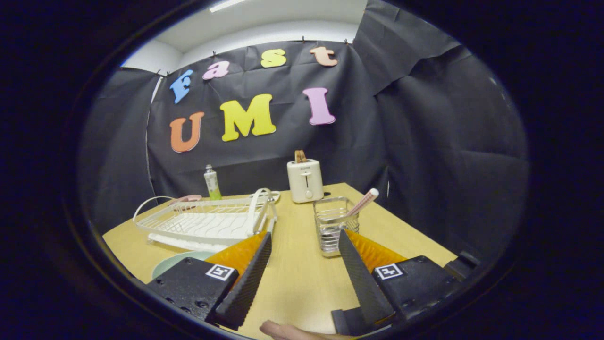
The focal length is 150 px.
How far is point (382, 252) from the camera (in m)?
0.090
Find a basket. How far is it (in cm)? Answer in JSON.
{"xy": [332, 224], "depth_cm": 22.0}
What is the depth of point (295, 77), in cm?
84.7
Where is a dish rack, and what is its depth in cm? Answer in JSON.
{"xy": [203, 222], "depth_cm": 38.1}
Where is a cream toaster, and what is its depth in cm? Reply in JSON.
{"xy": [305, 180], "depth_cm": 54.0}
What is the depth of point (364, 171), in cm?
91.2
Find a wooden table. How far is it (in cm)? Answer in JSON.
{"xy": [297, 278], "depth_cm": 17.7}
